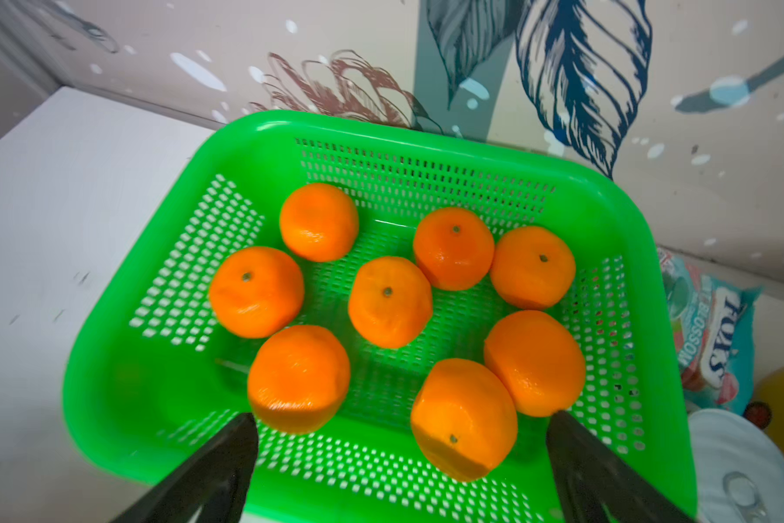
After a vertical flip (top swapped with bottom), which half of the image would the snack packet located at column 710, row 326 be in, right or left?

right

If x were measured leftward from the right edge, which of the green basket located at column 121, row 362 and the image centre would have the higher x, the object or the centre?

the object

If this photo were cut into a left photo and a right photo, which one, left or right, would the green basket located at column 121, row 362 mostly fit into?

left

